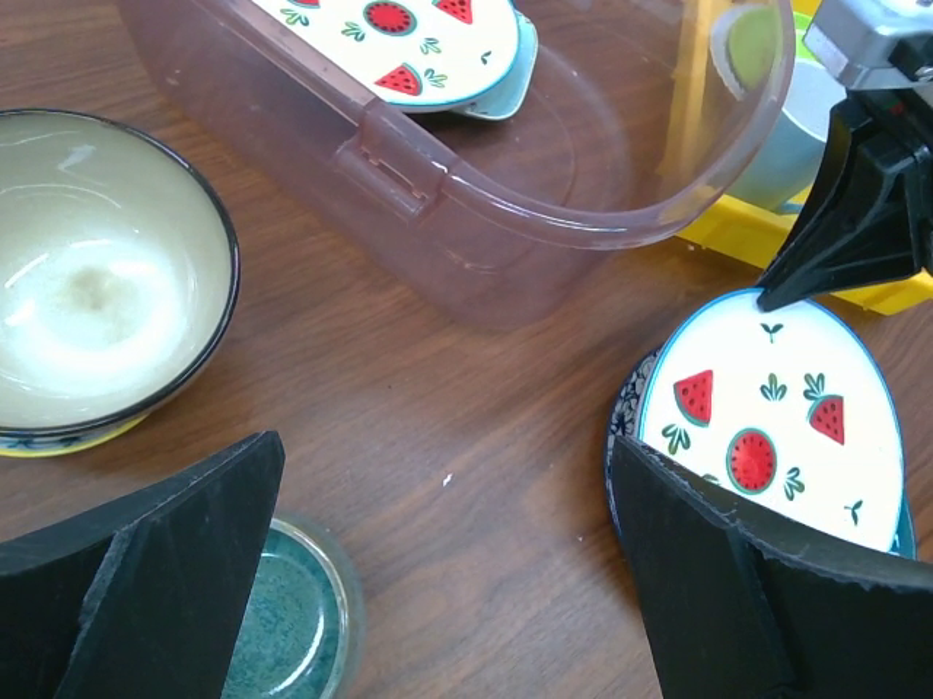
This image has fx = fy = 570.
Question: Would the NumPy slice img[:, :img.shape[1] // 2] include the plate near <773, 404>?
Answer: no

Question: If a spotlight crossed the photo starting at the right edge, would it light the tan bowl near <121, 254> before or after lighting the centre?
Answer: after

